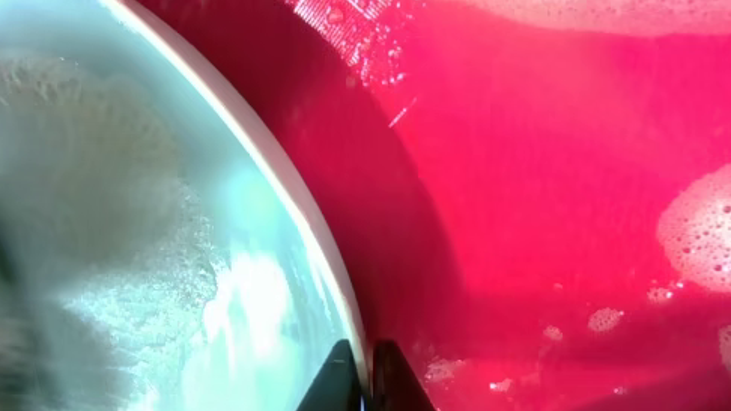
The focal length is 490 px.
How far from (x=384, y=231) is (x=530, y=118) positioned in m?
0.03

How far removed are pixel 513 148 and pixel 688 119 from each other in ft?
0.08

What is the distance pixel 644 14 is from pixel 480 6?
0.02 m

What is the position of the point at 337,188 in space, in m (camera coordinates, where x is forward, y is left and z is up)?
(0.091, 0.005, 0.003)

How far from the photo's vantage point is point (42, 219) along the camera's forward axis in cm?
11.4

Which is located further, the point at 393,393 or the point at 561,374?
the point at 561,374

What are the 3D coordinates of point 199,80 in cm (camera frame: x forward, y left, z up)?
(9.0, 3.1, 2.3)

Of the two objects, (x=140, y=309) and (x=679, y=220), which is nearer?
(x=679, y=220)

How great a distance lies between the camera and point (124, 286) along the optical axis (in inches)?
4.48

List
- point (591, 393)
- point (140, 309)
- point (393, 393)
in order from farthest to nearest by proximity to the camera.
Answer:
point (140, 309)
point (591, 393)
point (393, 393)

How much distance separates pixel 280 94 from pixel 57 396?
103mm

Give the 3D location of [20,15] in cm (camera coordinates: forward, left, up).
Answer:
(9.7, 7.1, 3.9)

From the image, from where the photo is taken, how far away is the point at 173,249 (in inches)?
4.21

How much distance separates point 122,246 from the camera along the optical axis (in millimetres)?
110

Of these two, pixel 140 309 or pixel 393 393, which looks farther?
pixel 140 309

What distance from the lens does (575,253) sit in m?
0.08

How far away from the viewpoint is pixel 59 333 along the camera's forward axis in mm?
123

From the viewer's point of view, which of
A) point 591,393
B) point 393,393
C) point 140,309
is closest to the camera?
point 393,393

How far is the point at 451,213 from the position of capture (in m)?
0.09

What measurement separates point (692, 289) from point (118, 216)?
0.11 meters

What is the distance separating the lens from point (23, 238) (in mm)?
117

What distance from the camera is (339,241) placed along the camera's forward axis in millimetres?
97
